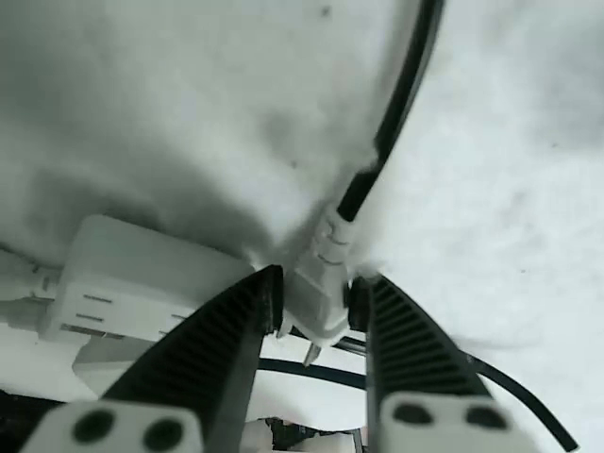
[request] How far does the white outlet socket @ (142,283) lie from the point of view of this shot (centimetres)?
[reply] Its depth is about 10.1 cm.
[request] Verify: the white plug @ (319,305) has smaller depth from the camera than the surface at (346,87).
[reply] nope
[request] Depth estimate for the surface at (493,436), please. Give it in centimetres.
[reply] The depth is 6.9 cm.
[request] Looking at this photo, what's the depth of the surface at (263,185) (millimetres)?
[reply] Somewhere near 101 mm.
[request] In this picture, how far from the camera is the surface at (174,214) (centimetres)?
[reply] 11.0 cm, roughly.
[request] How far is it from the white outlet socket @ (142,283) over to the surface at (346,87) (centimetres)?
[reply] Around 6.5 cm, point to point.
